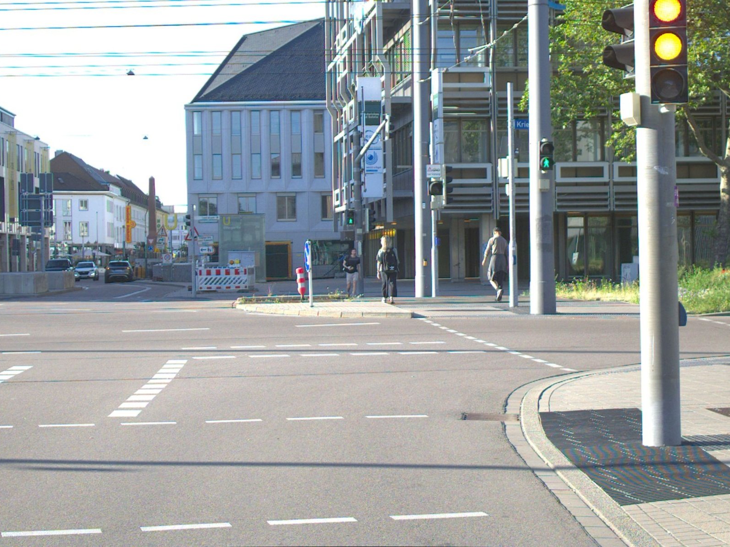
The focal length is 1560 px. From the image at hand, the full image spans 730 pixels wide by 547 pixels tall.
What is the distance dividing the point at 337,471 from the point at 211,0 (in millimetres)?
24864

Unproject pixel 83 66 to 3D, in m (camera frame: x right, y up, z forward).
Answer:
(-6.62, 4.83, 36.64)

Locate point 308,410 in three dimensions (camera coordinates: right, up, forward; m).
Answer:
(-0.51, -1.23, 14.06)

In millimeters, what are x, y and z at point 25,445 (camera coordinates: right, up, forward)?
(-2541, -1281, 11682)

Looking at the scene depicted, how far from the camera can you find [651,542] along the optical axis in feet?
26.3

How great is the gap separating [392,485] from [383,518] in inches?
45.4

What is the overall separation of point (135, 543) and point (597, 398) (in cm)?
792

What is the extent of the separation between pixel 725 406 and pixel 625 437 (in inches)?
92.2

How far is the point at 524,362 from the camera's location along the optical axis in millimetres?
19711

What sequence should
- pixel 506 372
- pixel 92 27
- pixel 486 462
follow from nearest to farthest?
1. pixel 486 462
2. pixel 506 372
3. pixel 92 27

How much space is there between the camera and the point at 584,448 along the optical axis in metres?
11.6

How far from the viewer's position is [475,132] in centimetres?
6684

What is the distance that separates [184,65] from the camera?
121 ft

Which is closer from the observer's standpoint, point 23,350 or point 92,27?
point 23,350

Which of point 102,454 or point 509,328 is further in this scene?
point 509,328

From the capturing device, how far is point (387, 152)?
66861mm

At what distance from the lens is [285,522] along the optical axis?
28.2 feet

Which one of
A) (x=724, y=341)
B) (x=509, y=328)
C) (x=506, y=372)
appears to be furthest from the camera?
(x=509, y=328)

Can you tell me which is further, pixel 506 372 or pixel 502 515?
pixel 506 372

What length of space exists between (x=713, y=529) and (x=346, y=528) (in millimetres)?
1959

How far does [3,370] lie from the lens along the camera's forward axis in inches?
740

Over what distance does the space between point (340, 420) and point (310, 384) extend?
138 inches

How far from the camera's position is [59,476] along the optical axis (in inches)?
400
